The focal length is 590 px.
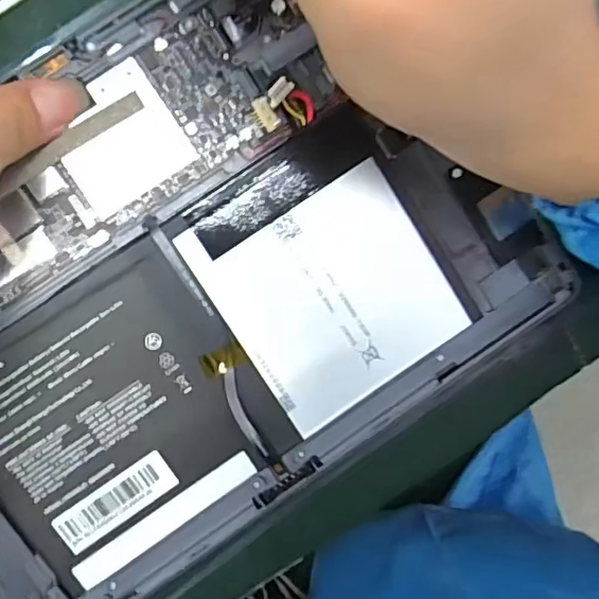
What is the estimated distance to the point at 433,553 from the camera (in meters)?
0.27

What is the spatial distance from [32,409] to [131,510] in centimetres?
4.9

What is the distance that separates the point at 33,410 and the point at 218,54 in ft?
0.44

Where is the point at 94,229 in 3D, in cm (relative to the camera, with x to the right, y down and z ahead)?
(-6.9, -2.3, 19.1)

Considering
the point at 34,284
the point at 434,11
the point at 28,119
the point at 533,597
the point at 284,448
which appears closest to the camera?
the point at 434,11

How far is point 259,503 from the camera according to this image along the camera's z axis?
0.21 meters

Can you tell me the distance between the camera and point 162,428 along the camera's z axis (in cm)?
20.0

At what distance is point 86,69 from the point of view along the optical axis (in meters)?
0.19

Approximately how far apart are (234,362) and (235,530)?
0.06 meters

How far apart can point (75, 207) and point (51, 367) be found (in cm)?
5.4

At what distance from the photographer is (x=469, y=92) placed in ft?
0.45

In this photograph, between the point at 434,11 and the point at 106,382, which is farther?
the point at 106,382

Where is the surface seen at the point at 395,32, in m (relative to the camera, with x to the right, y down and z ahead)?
(0.019, -0.055, 0.124)

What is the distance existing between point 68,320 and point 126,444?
0.155ft

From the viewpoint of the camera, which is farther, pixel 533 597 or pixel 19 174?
pixel 533 597

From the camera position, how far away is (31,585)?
198 mm

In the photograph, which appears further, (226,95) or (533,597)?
(533,597)

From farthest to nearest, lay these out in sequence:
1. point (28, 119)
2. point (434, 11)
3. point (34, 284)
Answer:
point (34, 284)
point (28, 119)
point (434, 11)

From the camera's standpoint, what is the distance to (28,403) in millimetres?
191

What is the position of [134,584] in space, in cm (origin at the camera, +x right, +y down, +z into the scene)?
(-5.9, 10.0, 20.2)

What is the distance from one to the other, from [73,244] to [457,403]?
14.9 centimetres

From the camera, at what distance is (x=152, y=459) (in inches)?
7.90

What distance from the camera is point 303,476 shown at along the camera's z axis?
0.21 meters
